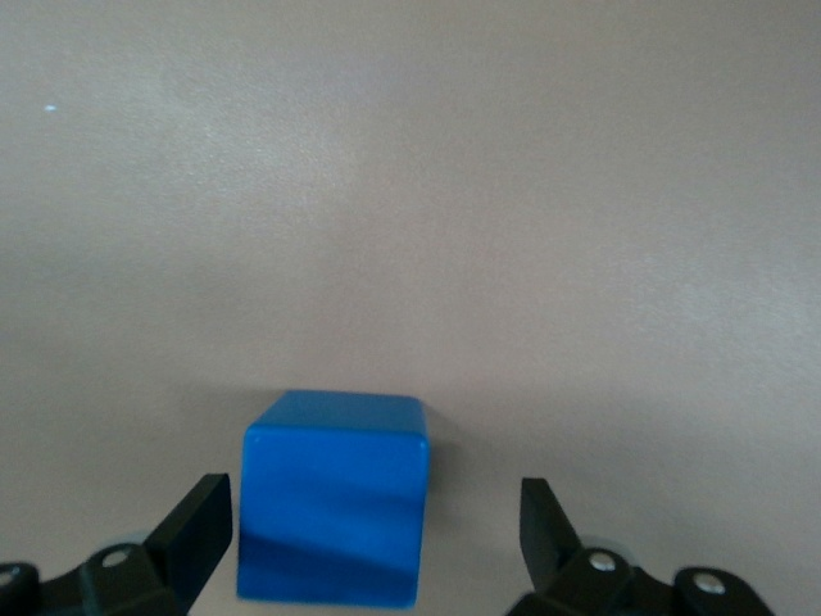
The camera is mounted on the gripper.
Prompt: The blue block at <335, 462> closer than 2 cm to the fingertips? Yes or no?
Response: No

